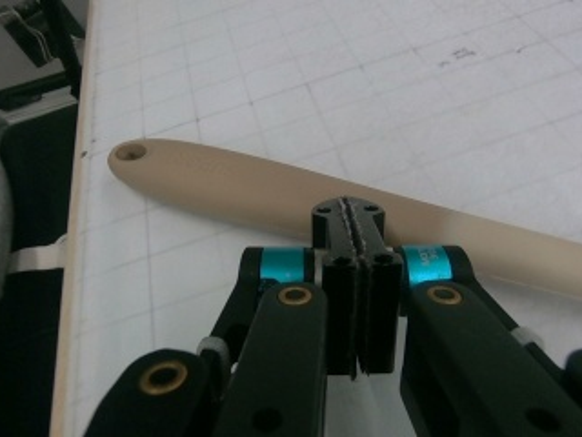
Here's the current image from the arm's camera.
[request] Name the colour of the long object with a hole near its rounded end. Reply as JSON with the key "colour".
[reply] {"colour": "beige"}
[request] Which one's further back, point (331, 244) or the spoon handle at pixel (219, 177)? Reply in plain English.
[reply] The farther one is the spoon handle at pixel (219, 177).
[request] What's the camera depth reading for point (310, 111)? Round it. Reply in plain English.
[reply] 15 centimeters, roughly.
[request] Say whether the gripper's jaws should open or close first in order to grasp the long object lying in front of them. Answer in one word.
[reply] Open
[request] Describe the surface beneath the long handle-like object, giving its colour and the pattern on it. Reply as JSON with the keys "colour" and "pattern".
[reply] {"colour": "white", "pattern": "grid lines"}
